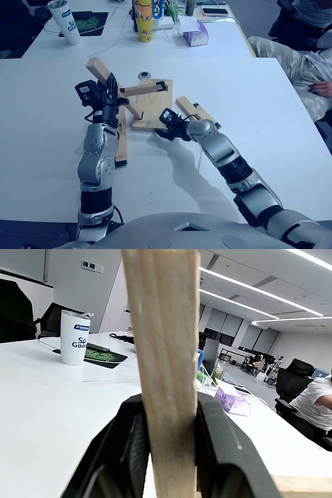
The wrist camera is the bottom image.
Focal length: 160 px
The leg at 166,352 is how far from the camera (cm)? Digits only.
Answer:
6.0
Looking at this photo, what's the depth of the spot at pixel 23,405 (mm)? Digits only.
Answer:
300
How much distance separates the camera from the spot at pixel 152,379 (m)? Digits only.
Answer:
0.062
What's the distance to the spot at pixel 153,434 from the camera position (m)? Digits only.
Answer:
0.069
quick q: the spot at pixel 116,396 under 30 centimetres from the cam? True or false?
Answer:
false
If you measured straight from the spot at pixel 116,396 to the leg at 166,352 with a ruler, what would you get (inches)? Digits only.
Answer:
16.0
